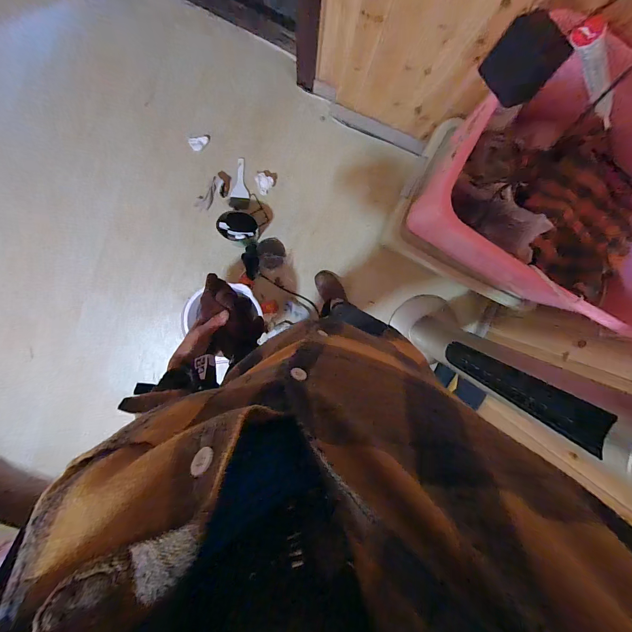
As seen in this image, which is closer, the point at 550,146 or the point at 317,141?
the point at 550,146

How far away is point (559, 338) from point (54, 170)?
1.834 metres

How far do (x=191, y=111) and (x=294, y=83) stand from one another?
0.414 meters

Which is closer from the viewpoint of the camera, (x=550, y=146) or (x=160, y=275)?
(x=550, y=146)

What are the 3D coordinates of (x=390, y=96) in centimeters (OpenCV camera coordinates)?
(25.1, -74.3, 103.7)

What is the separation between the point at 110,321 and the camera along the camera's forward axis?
131.6 centimetres

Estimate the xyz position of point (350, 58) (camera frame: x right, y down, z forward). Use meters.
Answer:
(0.102, -0.758, 0.901)

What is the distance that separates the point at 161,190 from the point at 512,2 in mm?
1194

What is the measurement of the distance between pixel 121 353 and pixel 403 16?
1.494 metres

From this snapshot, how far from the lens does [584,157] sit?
68.4 centimetres

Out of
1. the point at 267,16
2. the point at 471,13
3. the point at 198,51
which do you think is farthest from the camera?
the point at 267,16

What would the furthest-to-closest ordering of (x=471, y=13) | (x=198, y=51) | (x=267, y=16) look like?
(x=267, y=16) → (x=198, y=51) → (x=471, y=13)

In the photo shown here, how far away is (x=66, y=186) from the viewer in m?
1.150

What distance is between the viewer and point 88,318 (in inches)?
50.19

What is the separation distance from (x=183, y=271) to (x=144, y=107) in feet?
2.071

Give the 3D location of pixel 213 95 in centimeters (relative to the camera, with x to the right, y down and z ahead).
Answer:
(-40.0, -85.6, 119.2)

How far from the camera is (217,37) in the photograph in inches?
44.46

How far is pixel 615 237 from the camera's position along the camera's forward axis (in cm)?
76.5

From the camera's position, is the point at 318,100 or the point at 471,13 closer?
the point at 471,13

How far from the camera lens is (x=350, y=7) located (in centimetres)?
76.0

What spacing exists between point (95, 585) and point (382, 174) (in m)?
1.427

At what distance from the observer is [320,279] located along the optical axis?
1.313 metres

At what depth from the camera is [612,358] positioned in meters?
0.810
